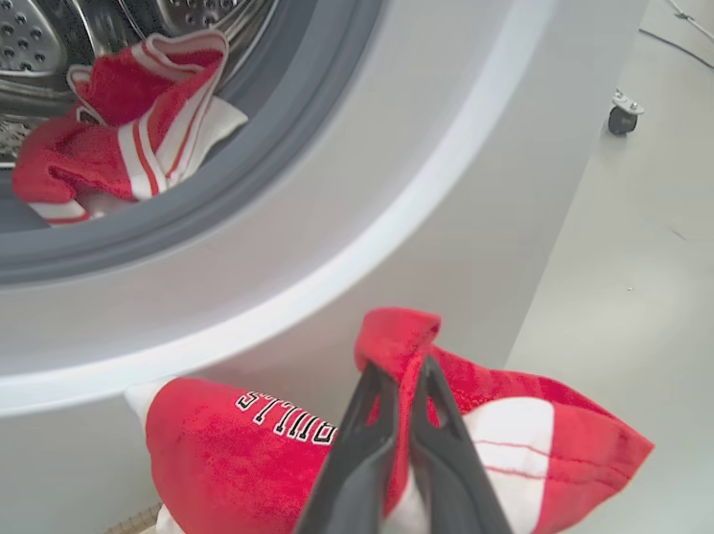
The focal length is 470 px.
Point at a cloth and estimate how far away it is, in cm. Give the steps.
Pixel: (105, 156)
Edge pixels: (14, 170), (214, 92)
Size in pixels = √((214 - 14)² + (170 - 92)²) = 215 px
Real size ≈ 10.1 cm
Distance from the camera = focal length × real size / size in pixels = 470 × 10.1 / 215 = 22.1 cm
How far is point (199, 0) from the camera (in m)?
0.44
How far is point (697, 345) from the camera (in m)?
0.63
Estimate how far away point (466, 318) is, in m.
0.38
